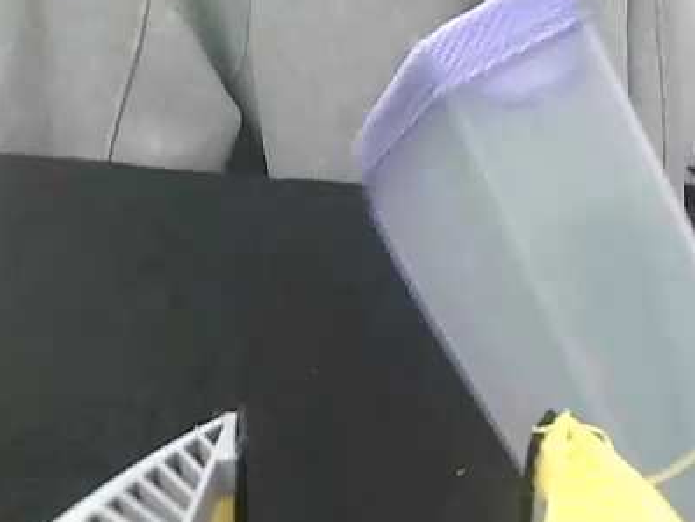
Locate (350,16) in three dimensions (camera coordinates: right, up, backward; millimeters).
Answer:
(2, 175, -568)

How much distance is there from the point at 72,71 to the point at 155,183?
0.581 feet

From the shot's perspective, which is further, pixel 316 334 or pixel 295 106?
pixel 295 106

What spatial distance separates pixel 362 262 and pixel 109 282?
135mm

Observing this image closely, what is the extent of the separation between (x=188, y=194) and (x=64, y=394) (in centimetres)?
16.3

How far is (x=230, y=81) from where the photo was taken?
625 millimetres

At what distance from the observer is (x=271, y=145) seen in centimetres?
64.1

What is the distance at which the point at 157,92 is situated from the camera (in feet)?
1.993

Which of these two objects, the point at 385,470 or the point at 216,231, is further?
the point at 216,231

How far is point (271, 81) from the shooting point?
612 millimetres

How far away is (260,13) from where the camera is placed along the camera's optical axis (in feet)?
1.966

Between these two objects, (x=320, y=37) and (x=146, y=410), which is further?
(x=320, y=37)

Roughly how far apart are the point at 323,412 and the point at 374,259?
4.29 inches

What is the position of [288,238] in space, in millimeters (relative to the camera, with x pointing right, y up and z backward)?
(-33, 13, -445)

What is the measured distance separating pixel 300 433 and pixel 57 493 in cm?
10.0

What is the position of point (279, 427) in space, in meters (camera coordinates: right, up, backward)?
(-0.029, -0.070, -0.341)

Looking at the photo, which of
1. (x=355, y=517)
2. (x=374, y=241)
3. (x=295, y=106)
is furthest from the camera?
(x=295, y=106)

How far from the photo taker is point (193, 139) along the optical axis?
0.625 metres

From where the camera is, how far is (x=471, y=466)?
0.331m

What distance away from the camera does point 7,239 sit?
44.4cm

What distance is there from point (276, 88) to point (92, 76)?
144mm

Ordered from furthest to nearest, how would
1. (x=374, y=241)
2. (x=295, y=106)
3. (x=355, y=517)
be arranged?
(x=295, y=106)
(x=374, y=241)
(x=355, y=517)

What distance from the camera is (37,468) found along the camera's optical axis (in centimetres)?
32.3
